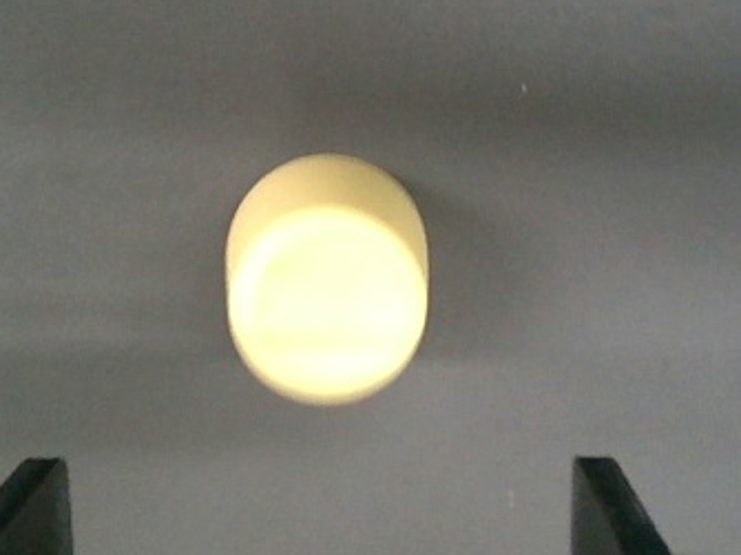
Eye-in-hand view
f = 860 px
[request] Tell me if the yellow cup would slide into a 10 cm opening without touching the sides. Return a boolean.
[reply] True
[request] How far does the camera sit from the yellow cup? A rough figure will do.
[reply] 24 cm.
